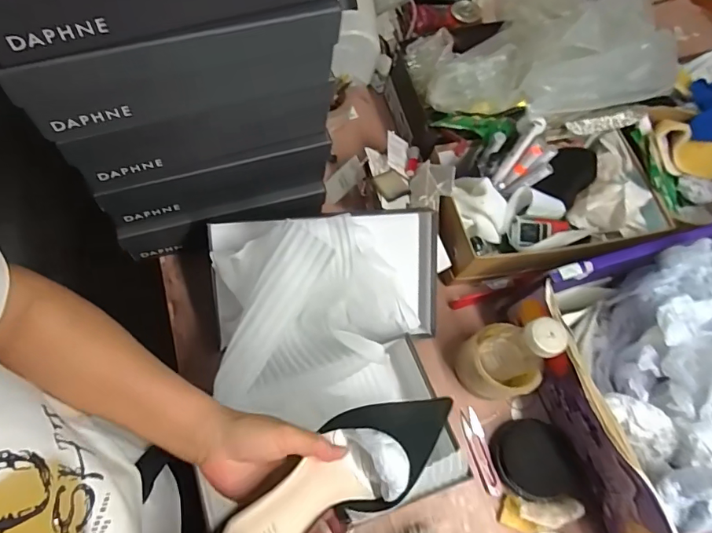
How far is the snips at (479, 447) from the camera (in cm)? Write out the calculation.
Edges: (465, 409), (495, 498)
Actual span ≈ 12.5 cm
Span in pixels = √((495 − 465)² + (498 − 409)²) = 94 px
Focal length ≈ 460 px
Depth = focal length × actual span ÷ span in pixels = 460 × 12.5 ÷ 94 = 61.2 cm
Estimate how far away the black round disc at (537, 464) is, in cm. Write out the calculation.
Edges: (492, 460), (575, 460)
Actual span ≈ 10.7 cm
Span in pixels = 575 − 492 = 83 px
Depth = focal length × actual span ÷ span in pixels = 460 × 10.7 ÷ 83 = 59.3 cm
